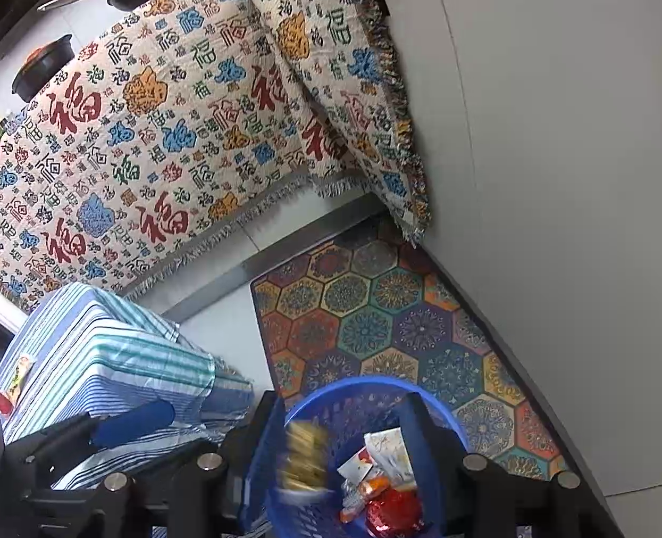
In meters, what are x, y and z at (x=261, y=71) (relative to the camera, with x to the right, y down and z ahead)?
(-0.149, -0.427, 0.598)

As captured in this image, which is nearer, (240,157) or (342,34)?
(342,34)

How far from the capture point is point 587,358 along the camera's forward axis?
1.121ft

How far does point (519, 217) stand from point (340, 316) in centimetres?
48.5

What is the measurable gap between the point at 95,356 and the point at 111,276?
0.515m

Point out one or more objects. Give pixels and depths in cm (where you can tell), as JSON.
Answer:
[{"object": "blue-and-white striped cloth", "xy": [106, 359], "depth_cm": 30.1}, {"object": "red wrapper", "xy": [393, 514]}, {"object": "gold wrapper", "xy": [303, 455]}]

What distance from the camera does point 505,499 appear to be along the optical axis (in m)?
0.054

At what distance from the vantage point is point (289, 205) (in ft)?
2.711

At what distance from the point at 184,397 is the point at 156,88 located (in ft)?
1.910

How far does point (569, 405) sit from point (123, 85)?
1.016 meters

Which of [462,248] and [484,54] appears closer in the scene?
[484,54]

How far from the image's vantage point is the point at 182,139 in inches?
24.11

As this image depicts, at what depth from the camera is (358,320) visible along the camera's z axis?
74.4 centimetres

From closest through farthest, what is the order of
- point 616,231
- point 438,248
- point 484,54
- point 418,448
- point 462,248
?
point 418,448, point 616,231, point 484,54, point 462,248, point 438,248

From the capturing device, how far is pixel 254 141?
686 mm

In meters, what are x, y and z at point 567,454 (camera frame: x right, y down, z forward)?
(0.428, 0.319, 0.401)

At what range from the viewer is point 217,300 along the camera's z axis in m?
0.934

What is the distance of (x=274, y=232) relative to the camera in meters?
0.866
